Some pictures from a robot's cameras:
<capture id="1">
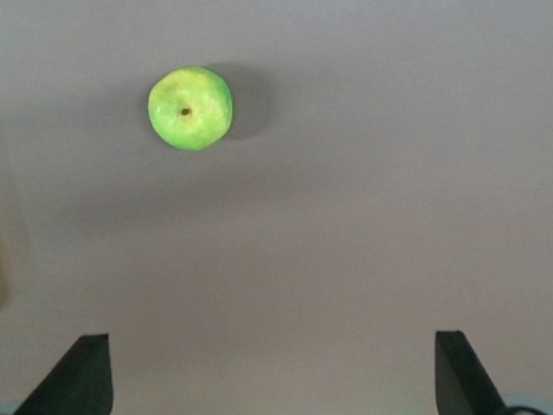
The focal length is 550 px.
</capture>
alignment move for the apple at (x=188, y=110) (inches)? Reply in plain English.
Slide 3.9 in to the left and 1.9 in up.
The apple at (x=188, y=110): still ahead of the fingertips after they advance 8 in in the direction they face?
Yes.
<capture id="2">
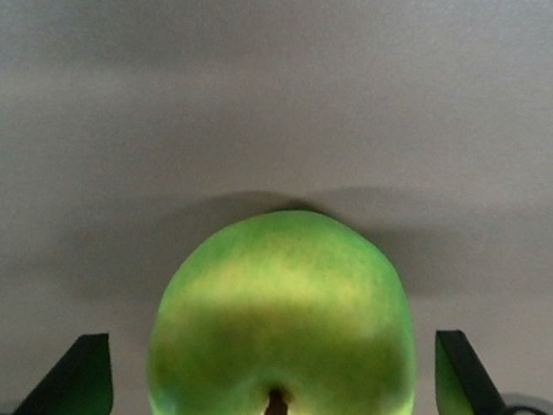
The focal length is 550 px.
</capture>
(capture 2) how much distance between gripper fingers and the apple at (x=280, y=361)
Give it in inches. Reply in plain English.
It measures 1.2 in.
